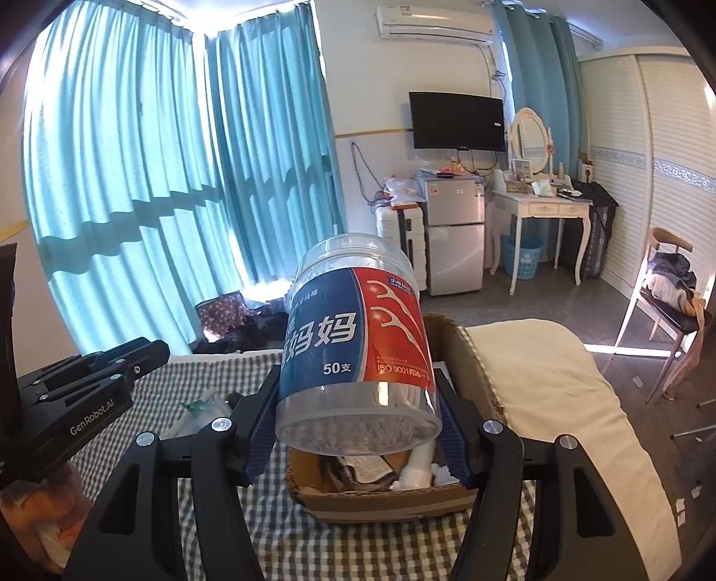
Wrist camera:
- Work out how far the cardboard box located at (465, 353) is from the camera's viewpoint.
[A] 18 centimeters [B] 9 centimeters [C] 5 centimeters [D] 36 centimeters
- D
- How much distance separates the camera from the dental floss pick jar located at (358, 339)?
[A] 8 centimeters [B] 40 centimeters [C] 24 centimeters [D] 14 centimeters
- A
- Does the point at (468, 158) appear closer to the camera than the point at (364, 446) in this picture?
[A] Yes [B] No
- B
- From this vantage point, how far off is the point at (417, 87)?
[A] 75 centimeters [B] 149 centimeters
- B
